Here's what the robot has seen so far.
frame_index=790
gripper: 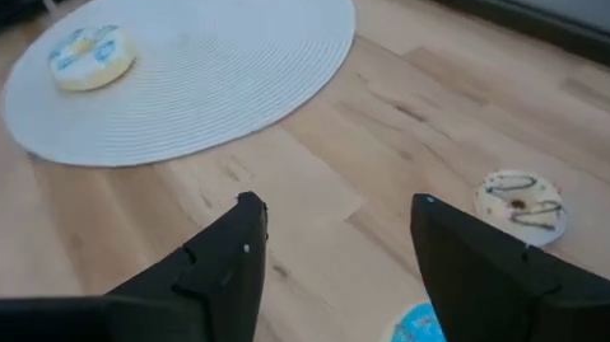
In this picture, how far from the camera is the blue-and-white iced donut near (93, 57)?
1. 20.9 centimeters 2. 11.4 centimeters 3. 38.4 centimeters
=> 3. 38.4 centimeters
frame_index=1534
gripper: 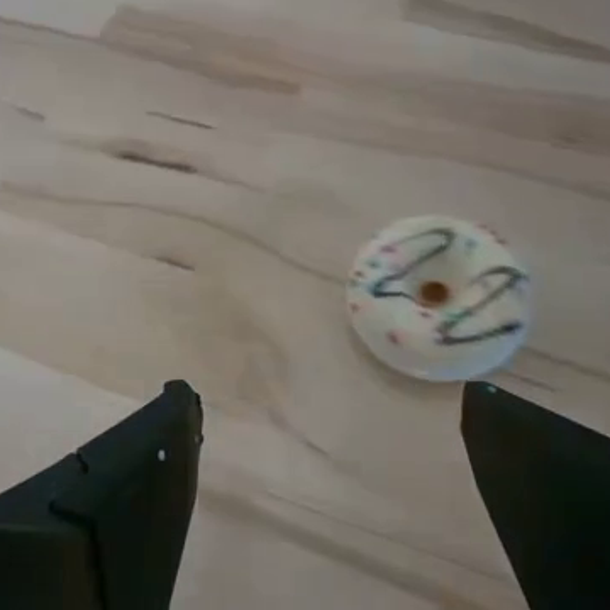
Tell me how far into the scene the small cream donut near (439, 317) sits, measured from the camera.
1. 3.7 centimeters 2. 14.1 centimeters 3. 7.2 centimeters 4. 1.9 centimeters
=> 2. 14.1 centimeters
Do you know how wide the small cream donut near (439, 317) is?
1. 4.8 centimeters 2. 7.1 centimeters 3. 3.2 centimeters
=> 1. 4.8 centimeters
